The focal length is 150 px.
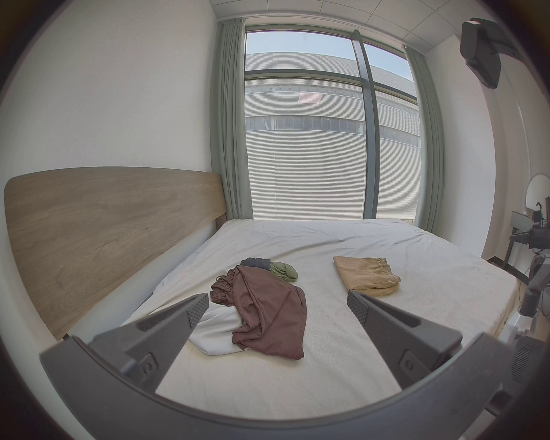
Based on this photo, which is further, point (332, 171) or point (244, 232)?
point (332, 171)

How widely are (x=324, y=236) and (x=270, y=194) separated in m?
0.77

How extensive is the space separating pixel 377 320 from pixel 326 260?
2.314 feet

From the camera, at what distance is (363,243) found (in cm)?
89.5

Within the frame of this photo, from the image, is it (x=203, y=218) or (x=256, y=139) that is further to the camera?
(x=256, y=139)

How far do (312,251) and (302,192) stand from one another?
0.89 meters

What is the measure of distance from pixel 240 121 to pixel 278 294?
1.43 m

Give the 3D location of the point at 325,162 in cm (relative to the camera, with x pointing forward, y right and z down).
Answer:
(148.6, 54.2, -62.1)

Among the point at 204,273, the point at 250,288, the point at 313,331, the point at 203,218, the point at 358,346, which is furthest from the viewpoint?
the point at 203,218

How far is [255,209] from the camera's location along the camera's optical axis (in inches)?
62.11

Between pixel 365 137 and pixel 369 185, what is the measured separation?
567 mm

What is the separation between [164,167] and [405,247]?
5.040 feet

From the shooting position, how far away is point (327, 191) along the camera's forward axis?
1.56m

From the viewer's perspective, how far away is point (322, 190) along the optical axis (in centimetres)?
155.4

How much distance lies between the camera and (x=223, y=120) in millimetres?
1206

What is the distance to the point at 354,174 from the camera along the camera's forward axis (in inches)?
59.81

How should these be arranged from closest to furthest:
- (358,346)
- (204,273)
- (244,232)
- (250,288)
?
(358,346), (250,288), (204,273), (244,232)

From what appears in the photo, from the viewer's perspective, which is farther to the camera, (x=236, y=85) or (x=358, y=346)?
(x=236, y=85)

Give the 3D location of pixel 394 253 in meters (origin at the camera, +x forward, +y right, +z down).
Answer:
(0.717, 0.704, 0.197)

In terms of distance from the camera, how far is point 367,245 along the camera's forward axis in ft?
2.79

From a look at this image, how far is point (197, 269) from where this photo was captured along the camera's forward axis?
24.42 inches

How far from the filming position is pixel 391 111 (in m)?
1.23

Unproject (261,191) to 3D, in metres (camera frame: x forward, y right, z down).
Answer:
(1.544, -0.145, -0.299)
